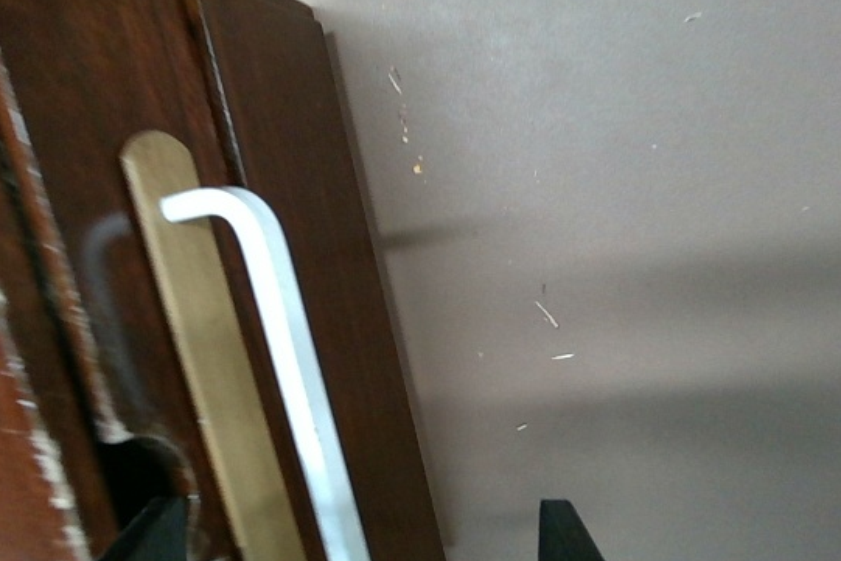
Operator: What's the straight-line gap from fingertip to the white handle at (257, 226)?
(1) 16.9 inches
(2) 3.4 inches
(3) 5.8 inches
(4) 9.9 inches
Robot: (2) 3.4 inches
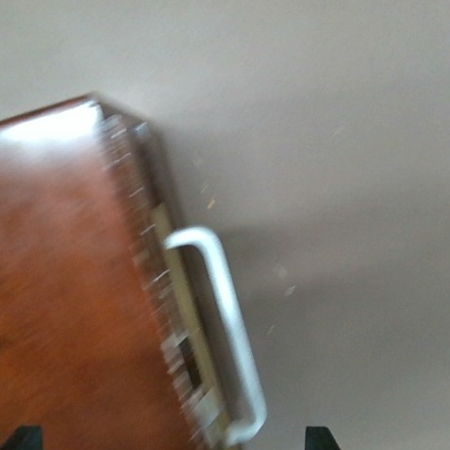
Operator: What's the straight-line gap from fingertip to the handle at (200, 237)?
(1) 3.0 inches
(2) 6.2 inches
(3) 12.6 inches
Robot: (2) 6.2 inches
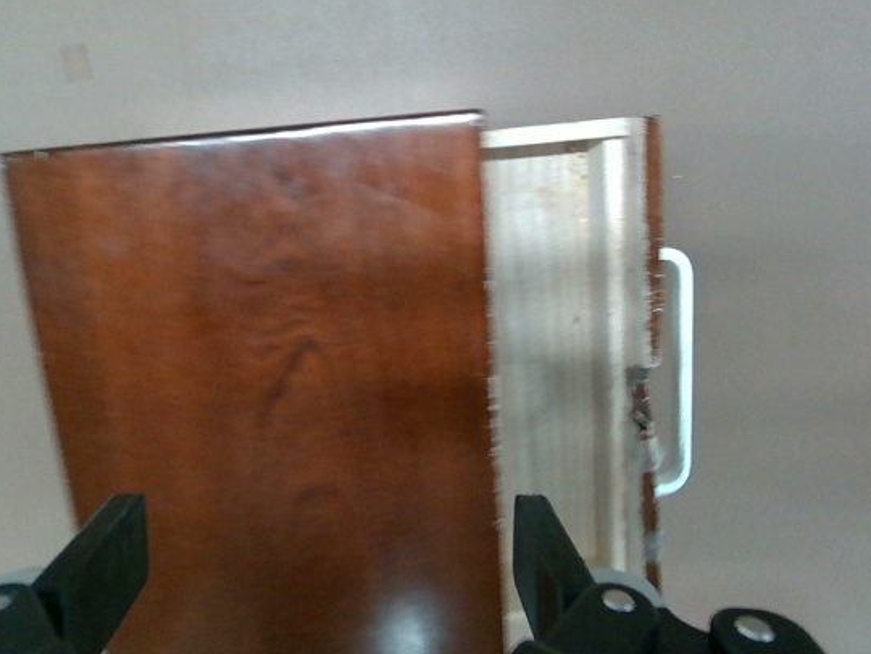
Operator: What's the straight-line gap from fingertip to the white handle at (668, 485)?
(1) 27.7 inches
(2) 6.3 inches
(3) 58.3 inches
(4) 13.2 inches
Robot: (4) 13.2 inches
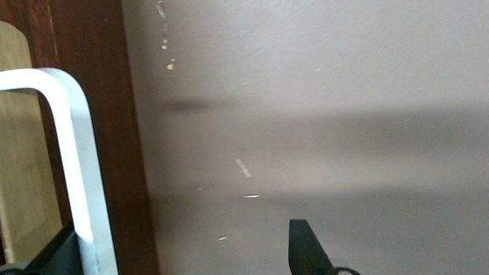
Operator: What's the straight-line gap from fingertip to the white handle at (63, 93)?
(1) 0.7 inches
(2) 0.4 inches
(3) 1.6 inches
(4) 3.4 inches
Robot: (4) 3.4 inches
